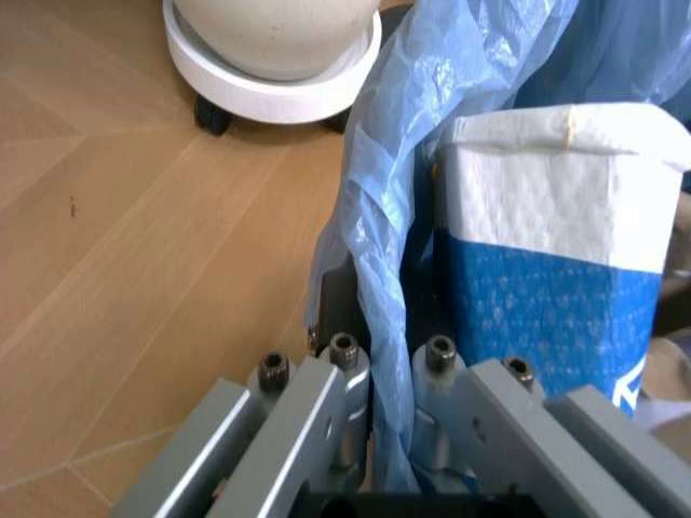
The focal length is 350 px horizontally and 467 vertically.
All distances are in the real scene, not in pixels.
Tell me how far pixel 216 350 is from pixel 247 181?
9.21 inches

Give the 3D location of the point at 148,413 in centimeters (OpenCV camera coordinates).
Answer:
(-23.9, 14.2, 42.8)

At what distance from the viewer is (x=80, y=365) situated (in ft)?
1.439

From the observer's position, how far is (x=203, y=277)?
1.693 feet

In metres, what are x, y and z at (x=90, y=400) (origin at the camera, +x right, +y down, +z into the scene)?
(-0.307, 0.129, 0.423)

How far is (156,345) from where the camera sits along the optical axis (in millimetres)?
463

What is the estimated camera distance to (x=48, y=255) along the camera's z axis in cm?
49.5

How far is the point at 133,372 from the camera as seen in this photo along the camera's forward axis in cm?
44.4

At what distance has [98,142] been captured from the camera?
0.594m

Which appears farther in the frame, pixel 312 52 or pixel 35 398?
pixel 312 52

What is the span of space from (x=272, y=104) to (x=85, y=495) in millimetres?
456

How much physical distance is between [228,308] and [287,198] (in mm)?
180

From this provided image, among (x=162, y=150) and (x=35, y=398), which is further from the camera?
(x=162, y=150)

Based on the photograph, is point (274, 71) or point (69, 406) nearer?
point (69, 406)

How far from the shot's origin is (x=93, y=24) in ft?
2.366

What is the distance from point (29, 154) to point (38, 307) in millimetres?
224

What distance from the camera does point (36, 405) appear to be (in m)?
0.413

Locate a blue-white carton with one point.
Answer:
(551, 260)
